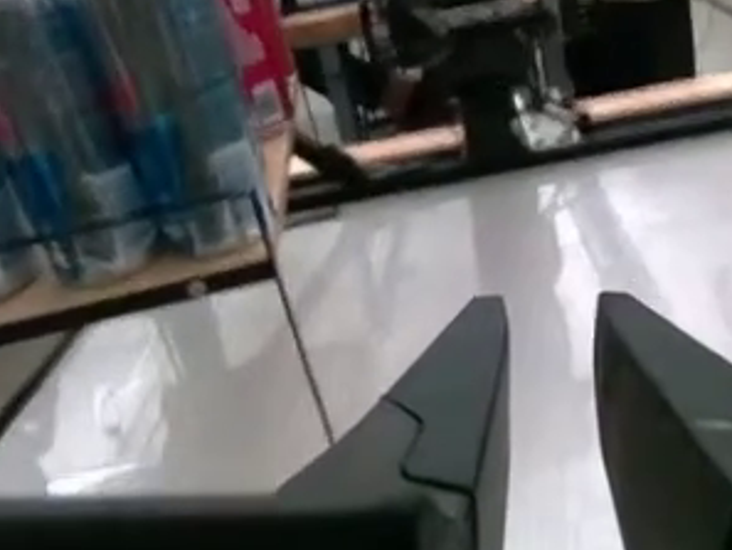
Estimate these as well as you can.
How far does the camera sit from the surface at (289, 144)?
Roughly 53.6 cm.
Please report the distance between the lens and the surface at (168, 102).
Roughly 35.7 cm.
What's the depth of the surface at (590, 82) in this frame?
Roughly 292.9 cm.
